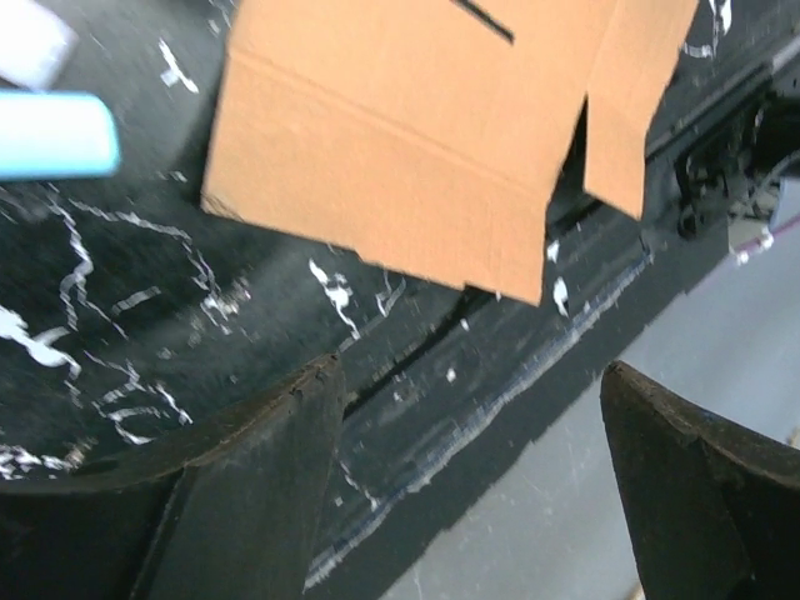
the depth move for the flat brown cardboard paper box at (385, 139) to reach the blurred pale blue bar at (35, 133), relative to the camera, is closer
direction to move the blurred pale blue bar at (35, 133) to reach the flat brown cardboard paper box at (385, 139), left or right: right
